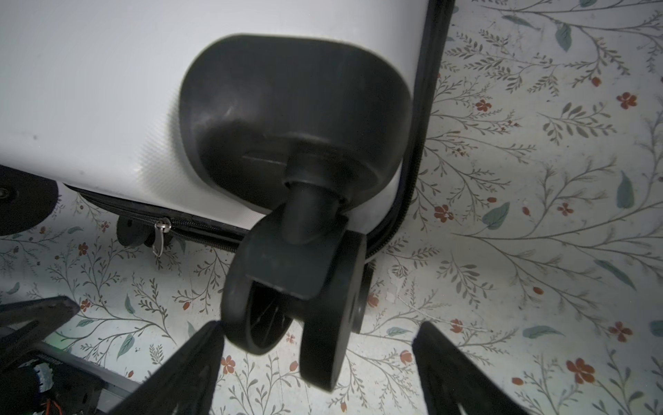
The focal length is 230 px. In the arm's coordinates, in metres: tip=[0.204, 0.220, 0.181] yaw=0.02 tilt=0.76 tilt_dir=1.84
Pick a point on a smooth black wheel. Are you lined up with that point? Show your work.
Smooth black wheel: at (323, 287)
Going straight down, the gripper lands at: (316, 335)
Offset right in the picture ≈ 0.009 m
Offset up in the picture ≈ 0.019 m
Picture right, in the arm's axes = (cos(yaw), sin(yaw)) = (cos(0.02), sin(0.02)) = (1.000, 0.020)
Picture up, in the arm's axes = (-sin(yaw), cos(yaw)) = (-0.020, 1.000)
Move = offset right * picture right + offset up * picture up = 0.009 * (1.000, 0.020) + 0.019 * (-0.020, 1.000) = (0.009, 0.019) m
New position = tip + move = (0.204, 0.220) + (0.009, 0.019) = (0.213, 0.239) m
Length of the move = sqrt(0.009^2 + 0.019^2) = 0.021 m
Lined up (within 0.02 m)? 0.021 >= 0.02, so no
